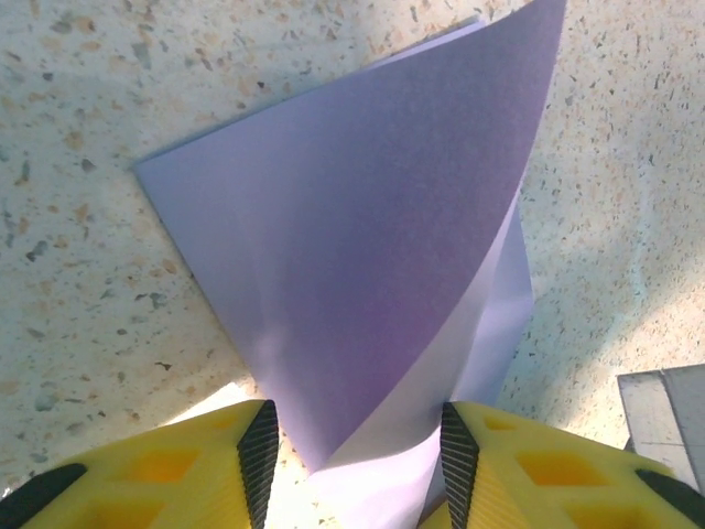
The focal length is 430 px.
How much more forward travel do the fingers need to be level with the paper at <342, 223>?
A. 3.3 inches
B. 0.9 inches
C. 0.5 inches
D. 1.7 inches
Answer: B. 0.9 inches
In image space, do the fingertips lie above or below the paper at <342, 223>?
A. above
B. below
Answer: B. below
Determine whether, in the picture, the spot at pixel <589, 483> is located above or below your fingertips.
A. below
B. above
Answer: A. below
